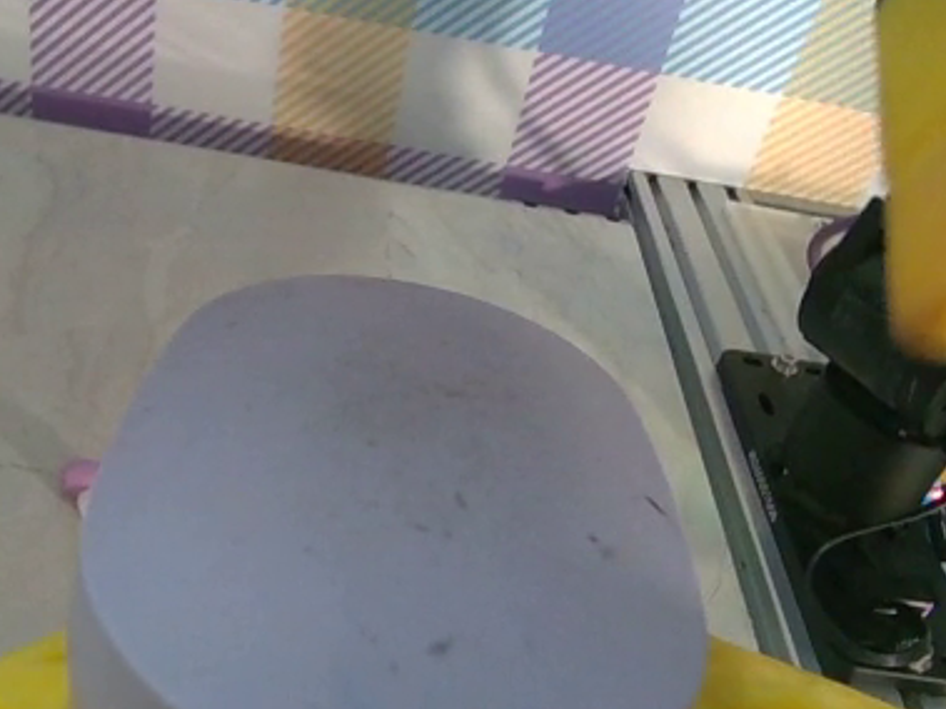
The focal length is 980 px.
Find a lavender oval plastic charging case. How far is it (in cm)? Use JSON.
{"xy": [390, 642], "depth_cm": 5.5}
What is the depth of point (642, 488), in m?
0.07
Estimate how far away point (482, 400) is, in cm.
7.6
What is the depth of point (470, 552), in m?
0.06
